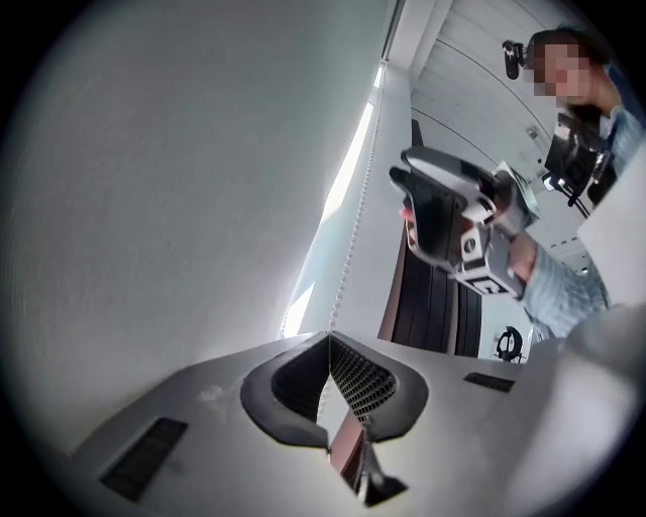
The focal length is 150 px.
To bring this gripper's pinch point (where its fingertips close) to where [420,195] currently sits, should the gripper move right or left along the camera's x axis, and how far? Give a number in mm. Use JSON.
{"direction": "right", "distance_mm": 100}

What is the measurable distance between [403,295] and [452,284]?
0.967 ft

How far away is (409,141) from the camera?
1.047 ft

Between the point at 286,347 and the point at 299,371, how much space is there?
1.5cm

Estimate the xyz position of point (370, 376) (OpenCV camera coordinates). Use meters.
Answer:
(0.023, 0.061, 0.065)

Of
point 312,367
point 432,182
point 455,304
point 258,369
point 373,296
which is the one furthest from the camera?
point 455,304

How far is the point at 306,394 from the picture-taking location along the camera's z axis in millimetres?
72

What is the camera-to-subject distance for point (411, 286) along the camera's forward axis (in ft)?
0.96

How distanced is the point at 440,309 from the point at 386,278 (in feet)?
1.07

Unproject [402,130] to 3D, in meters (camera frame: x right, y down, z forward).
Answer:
(0.214, -0.361, 0.332)

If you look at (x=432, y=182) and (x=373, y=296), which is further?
(x=373, y=296)

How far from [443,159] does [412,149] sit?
3.2 centimetres

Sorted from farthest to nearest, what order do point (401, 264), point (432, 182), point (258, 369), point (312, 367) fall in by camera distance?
point (401, 264) → point (432, 182) → point (312, 367) → point (258, 369)

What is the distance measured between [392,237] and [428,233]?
0.302ft

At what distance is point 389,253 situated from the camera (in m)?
0.24

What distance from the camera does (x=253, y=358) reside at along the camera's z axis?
0.07 m

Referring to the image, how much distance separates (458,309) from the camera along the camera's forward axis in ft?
1.31

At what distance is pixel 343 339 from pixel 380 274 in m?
0.16

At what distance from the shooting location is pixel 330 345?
0.318ft

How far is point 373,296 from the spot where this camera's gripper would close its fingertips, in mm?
129

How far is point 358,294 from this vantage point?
8.85 inches

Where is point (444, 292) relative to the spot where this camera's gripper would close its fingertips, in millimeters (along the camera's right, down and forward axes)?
(364, 56, 296)

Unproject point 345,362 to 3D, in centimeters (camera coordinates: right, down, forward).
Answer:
(1.2, 6.4, 8.3)

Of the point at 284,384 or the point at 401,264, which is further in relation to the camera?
the point at 401,264

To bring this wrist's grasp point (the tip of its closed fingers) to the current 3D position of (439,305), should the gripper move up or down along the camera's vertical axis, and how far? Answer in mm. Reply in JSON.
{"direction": "down", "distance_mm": 92}

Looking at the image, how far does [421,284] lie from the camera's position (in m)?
0.30
